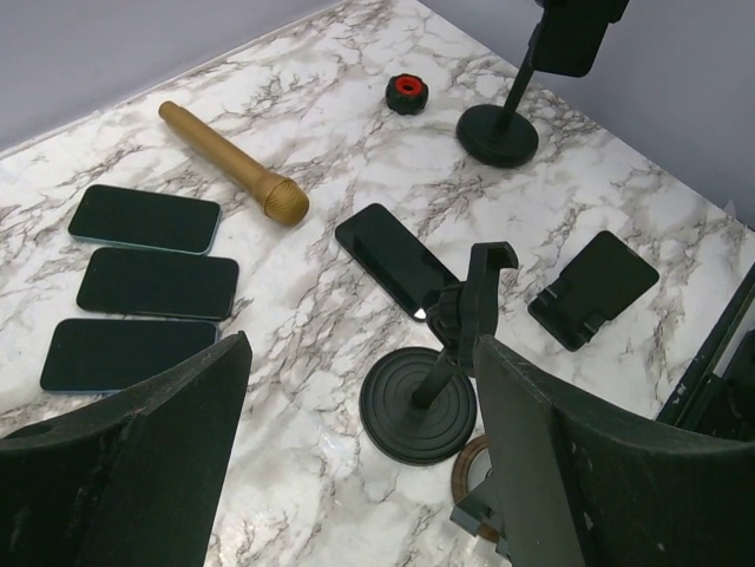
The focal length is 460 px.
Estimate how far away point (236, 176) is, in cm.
51.8
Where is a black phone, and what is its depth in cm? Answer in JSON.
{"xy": [375, 239], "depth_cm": 52.4}
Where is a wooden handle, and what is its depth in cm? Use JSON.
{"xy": [281, 197], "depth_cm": 49.0}
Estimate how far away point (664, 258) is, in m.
0.57
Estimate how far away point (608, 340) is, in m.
0.51
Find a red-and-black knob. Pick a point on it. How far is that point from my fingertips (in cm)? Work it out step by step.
Where the fingertips would meet: pixel (360, 347), depth ~ 14.9 cm
Red-and-black knob: pixel (407, 93), depth ~ 61.7 cm
Ahead = object depth - fingertip depth = 61.7 - 14.9 = 46.8 cm
Right of the fingertips ~ 4.2 cm
Down from the fingertips ~ -28.0 cm
Straight-line distance = sqrt(ahead**2 + right**2 + down**2) = sqrt(46.8**2 + 4.2**2 + (-28.0)**2) = 54.7 cm
